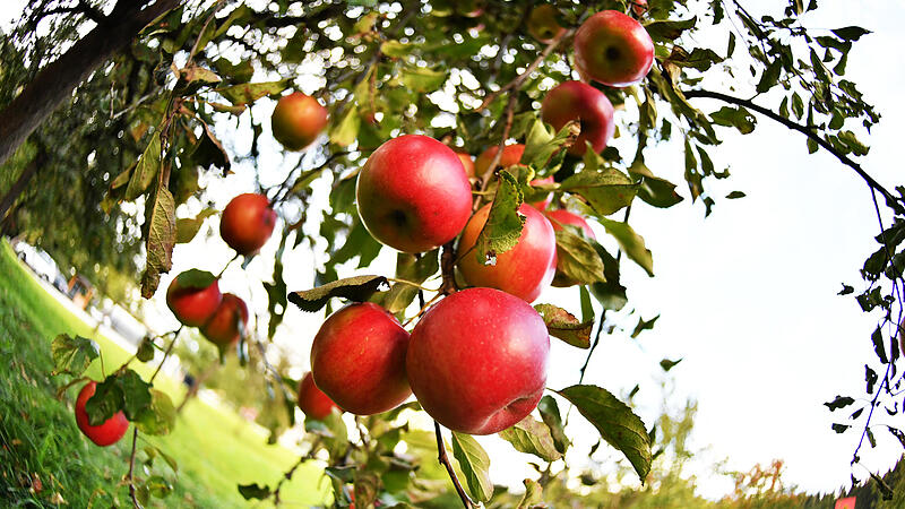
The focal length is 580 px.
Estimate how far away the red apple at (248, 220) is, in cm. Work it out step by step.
Endpoints: (246, 192), (246, 256)
Actual span: about 6.1 cm
Span in the image = 256 - 192 = 64 px
Depth = focal length * actual span / span in the image = 580 * 6.1 / 64 = 55.3 cm
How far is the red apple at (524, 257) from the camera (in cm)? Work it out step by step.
Endpoints: (524, 202), (524, 300)
Actual span: about 5.2 cm
Span in the image = 300 - 202 = 98 px
Depth = focal length * actual span / span in the image = 580 * 5.2 / 98 = 30.8 cm
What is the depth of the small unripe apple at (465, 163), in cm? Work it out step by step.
Endpoints: (460, 152), (472, 178)
Actual span: about 2.2 cm
Span in the image = sqrt((472 - 460)^2 + (178 - 152)^2) = 29 px
Depth = focal length * actual span / span in the image = 580 * 2.2 / 29 = 44.0 cm
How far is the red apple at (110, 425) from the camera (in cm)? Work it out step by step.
Endpoints: (80, 390), (122, 438)
Actual span: about 6.7 cm
Span in the image = sqrt((122 - 80)^2 + (438 - 390)^2) = 64 px
Depth = focal length * actual span / span in the image = 580 * 6.7 / 64 = 60.7 cm
